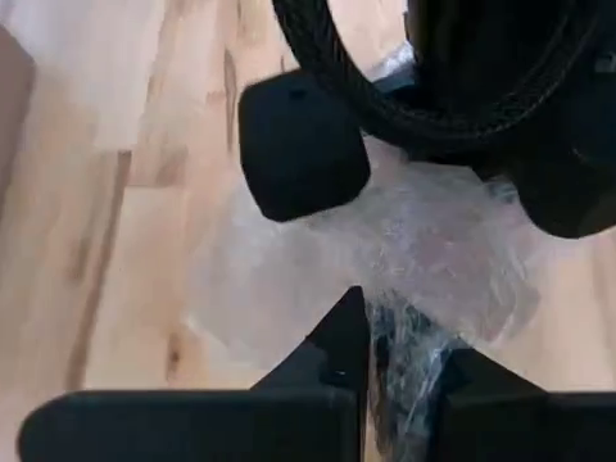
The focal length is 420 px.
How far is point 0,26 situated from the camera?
1.022 ft

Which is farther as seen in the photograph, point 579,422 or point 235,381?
point 235,381

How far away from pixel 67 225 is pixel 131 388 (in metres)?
0.119

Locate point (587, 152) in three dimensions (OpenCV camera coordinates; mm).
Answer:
(63, -18, 90)

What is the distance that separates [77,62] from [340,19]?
0.214 metres

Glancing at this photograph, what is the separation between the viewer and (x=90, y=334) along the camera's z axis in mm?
247

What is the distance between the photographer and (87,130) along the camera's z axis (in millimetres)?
313

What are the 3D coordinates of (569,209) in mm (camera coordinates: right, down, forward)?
(66, -5, 101)

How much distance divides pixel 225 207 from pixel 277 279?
62mm

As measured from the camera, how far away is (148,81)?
328 mm

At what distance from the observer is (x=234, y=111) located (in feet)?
1.006

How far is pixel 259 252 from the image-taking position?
257 mm

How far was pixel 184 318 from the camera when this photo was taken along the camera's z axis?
0.245 m

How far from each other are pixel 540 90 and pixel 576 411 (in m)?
0.089

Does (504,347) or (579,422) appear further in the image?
(504,347)

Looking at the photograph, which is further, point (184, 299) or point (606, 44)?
point (184, 299)

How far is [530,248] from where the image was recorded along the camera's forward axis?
23.7 cm
